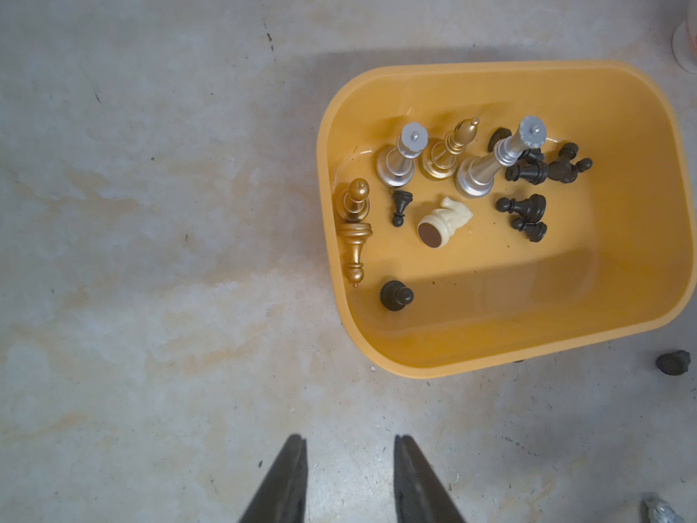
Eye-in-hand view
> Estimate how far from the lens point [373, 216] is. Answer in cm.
about 22.6 centimeters
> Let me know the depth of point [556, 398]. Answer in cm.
about 24.2 centimeters
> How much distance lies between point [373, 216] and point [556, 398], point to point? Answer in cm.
about 20.2 centimeters
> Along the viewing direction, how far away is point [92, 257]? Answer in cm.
about 18.9 centimeters
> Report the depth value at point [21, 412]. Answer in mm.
about 173 millimeters
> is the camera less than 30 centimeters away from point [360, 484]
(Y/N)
Y
